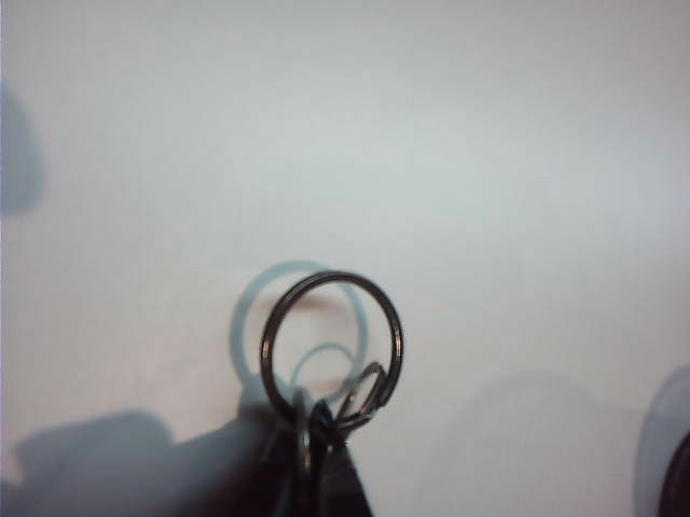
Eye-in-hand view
In this photo, of the point at x=406, y=277 and the point at x=199, y=479, the one closer to the camera is the point at x=199, y=479.
In this photo, of the point at x=513, y=87 and the point at x=664, y=154, the one closer to the camera is the point at x=513, y=87.
In this photo, of the point at x=42, y=273 and the point at x=533, y=463, the one closer to the camera is the point at x=42, y=273.
The distance from the camera to the point at x=318, y=389 is 11.0cm.
The distance separating the point at x=199, y=479 and the point at x=406, y=277 is roughly 6.5cm.
